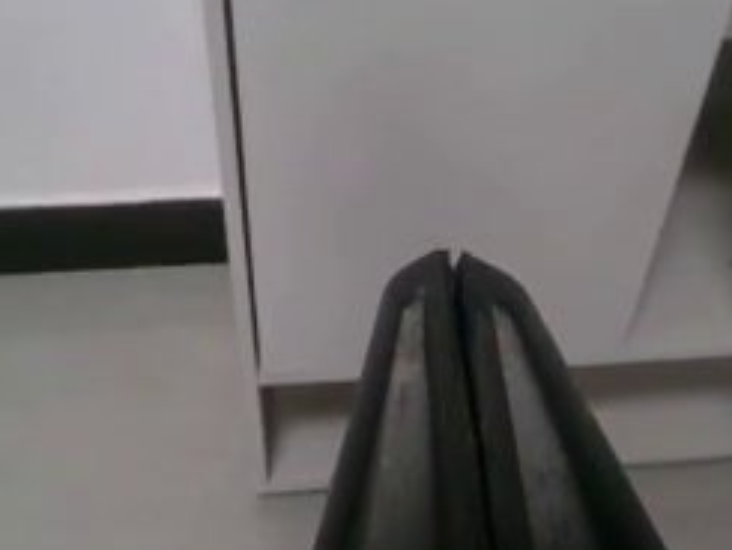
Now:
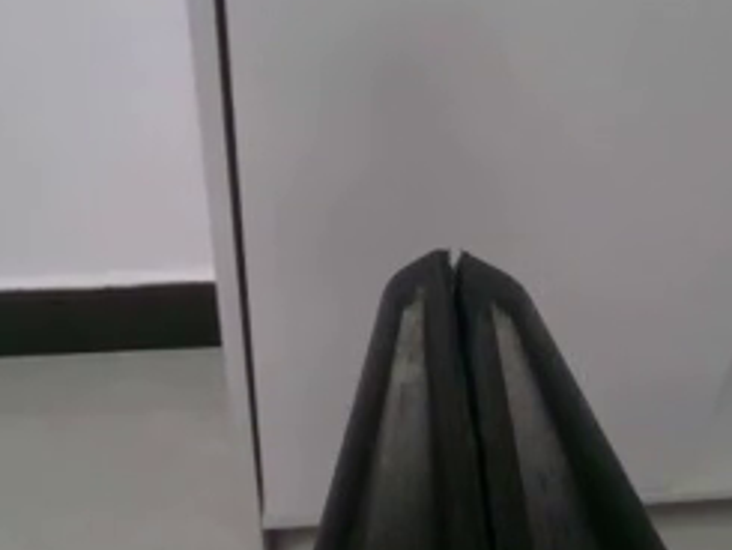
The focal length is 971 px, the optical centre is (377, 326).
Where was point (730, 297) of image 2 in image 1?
[656, 148]
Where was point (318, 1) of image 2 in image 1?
out of view
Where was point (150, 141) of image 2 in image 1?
[156, 64]
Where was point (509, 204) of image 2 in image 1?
[466, 57]
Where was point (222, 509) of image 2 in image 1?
[225, 401]
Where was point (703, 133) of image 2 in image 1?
out of view
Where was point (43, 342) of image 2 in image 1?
[58, 258]
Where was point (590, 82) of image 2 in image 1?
out of view
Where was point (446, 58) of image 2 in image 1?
out of view
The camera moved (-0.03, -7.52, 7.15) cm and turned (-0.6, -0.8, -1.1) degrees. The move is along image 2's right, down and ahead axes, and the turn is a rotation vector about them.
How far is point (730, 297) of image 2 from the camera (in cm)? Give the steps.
Match in image 1: (656, 148)
Lens distortion: small
Without the rotation = (656, 148) rotated by (0.6, 0.8, 1.1) degrees = (675, 142)
Parallax in y = 142 - 297 = -155 px
Pixels from centre = 142 - 326 = -184 px
Depth = (focal length * move down - pixels from centre * move ahead) / parallax = (971 * (-7.52) - (-184) * 7.15) / (-155) = (-7301.92 - (-1315.6)) / (-155) = -5986.32 / (-155) = 38.6 cm
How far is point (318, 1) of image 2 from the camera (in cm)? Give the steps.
Match in image 1: out of view, so can't triangulate
Estimated depth ≈ 27.3 cm
